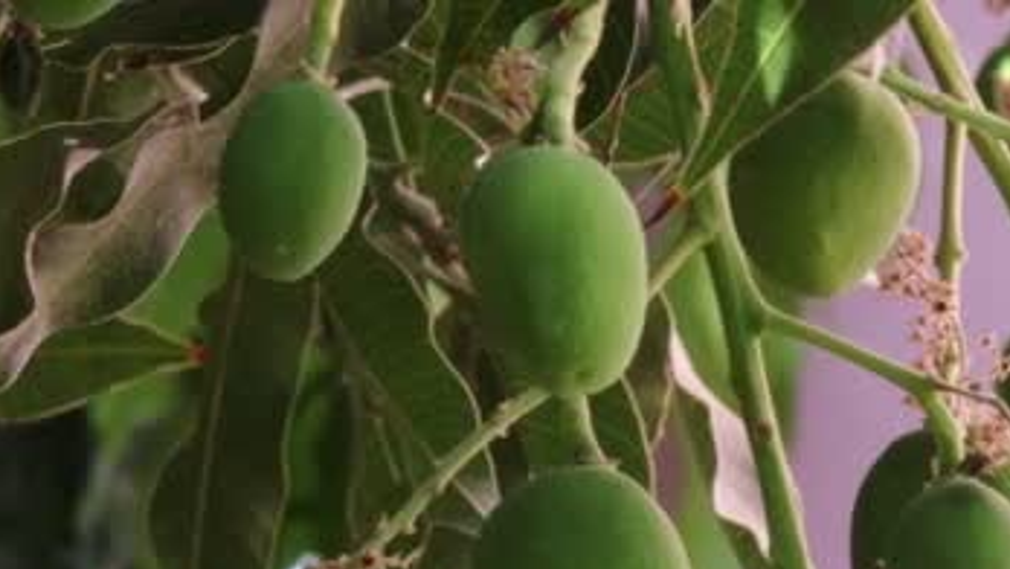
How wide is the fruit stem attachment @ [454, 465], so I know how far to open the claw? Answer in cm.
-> 0.6 cm
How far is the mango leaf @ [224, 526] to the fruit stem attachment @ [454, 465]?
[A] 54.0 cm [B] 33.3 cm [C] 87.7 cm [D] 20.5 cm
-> [D]
